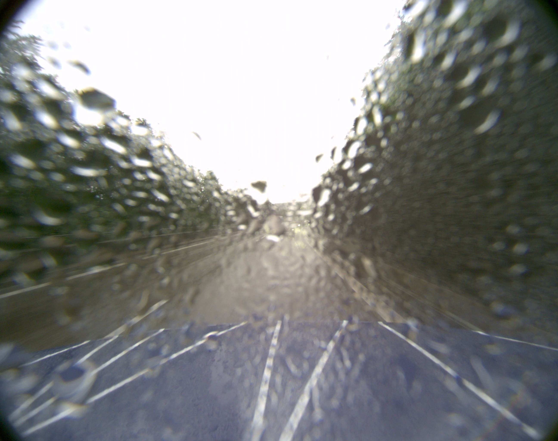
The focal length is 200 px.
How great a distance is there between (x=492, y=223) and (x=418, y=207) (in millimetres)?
1963

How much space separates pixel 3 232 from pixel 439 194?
19549 mm

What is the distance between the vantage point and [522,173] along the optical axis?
282 centimetres

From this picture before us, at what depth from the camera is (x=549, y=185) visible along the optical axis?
2.51m

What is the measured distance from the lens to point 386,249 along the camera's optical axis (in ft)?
20.0

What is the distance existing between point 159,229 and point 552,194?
3671 centimetres

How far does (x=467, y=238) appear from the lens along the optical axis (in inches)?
138

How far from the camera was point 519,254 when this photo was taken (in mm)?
2655

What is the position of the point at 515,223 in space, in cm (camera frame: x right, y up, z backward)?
(336, -2, -279)

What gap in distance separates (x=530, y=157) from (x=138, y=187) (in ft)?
93.6

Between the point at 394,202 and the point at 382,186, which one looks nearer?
the point at 394,202

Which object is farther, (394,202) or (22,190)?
(22,190)

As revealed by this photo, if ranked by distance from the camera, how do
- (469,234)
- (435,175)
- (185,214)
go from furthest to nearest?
(185,214), (435,175), (469,234)

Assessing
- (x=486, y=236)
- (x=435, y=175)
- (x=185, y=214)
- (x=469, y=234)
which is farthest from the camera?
(x=185, y=214)

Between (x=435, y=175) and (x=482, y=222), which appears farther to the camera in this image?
(x=435, y=175)

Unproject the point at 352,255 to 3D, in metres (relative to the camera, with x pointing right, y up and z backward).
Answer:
(3.09, -1.40, -8.39)

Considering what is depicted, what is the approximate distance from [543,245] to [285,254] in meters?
7.78

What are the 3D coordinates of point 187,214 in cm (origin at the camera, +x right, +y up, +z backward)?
(-1416, 129, -2986)

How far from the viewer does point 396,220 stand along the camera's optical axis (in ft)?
19.0

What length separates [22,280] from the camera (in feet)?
19.2

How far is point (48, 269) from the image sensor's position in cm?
663

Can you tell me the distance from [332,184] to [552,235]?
659 inches

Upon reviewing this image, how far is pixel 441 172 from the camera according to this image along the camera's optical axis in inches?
176
